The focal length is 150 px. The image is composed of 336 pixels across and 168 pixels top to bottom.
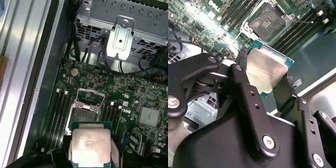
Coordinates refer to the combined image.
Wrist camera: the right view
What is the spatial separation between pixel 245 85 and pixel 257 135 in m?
0.035

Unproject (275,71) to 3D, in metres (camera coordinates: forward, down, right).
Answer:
(0.148, -0.013, 0.023)

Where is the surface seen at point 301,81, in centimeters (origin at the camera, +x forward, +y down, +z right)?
(25.6, -0.5, 8.6)

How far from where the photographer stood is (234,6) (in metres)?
0.290

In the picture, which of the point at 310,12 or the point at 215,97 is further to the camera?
the point at 215,97

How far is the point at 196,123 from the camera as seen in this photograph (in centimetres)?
36.7

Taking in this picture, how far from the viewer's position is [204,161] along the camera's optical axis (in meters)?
0.051

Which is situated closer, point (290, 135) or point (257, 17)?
point (290, 135)

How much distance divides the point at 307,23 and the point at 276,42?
72 mm

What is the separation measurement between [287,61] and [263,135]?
9.7cm

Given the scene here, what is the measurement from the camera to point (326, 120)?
0.107 metres

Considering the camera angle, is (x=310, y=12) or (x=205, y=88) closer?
(x=205, y=88)

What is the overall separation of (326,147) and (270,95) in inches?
8.04

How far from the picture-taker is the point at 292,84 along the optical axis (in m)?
0.144

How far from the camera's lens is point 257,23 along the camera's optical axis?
0.307 m

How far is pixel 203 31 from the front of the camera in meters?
0.323

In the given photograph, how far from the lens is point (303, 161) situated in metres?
0.067

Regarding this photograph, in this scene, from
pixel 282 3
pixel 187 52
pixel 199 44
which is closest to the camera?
pixel 282 3

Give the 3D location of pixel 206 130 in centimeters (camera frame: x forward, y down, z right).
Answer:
(6.2, 1.9, -1.9)

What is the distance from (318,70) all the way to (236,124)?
0.208 m

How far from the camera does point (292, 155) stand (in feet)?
0.236

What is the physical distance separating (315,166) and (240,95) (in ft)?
0.160

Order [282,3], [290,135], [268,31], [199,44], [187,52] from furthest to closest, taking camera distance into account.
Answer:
[187,52]
[199,44]
[268,31]
[282,3]
[290,135]
